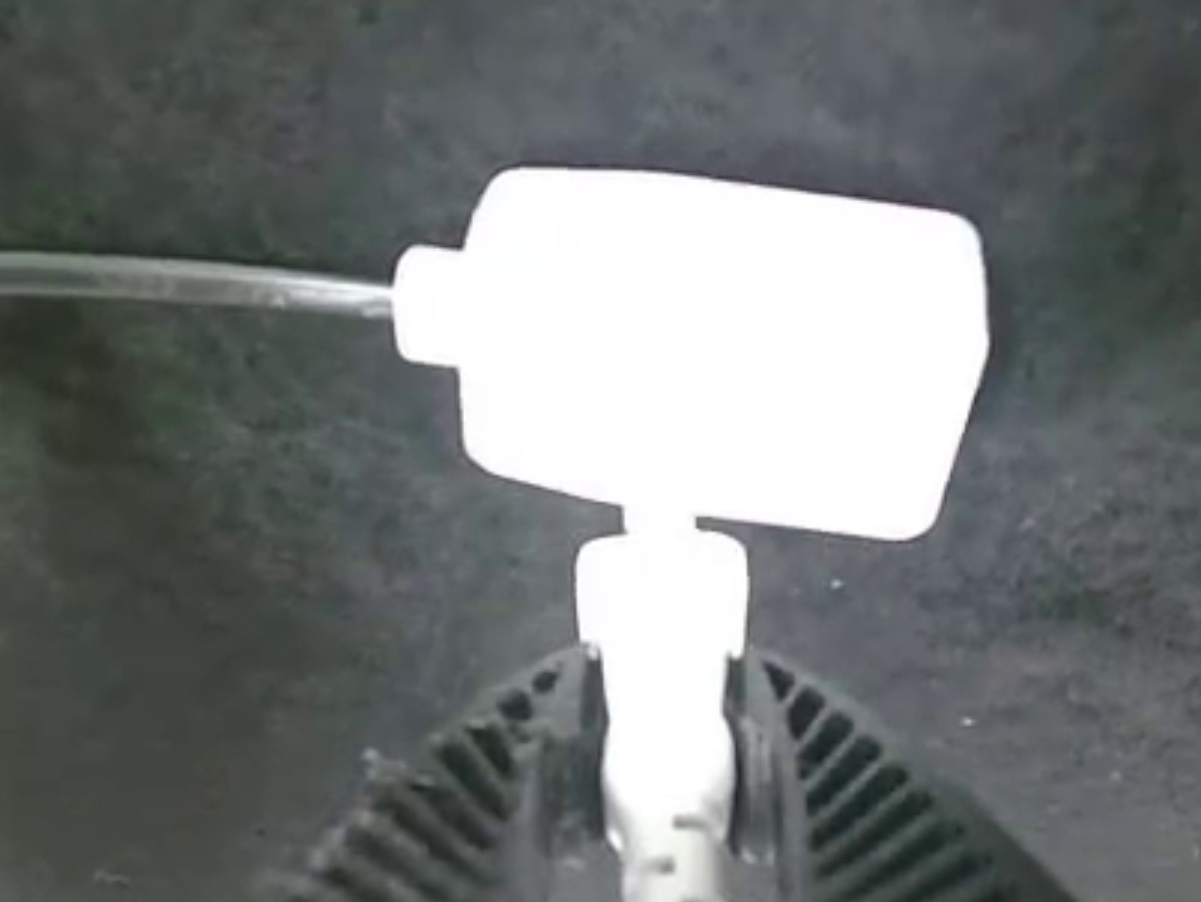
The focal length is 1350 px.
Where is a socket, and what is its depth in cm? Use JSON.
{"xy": [715, 350], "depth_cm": 12.7}
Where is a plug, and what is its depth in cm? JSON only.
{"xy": [664, 685], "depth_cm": 12.8}
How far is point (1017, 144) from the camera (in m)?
0.128
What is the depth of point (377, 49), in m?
0.123
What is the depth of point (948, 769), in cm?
19.7
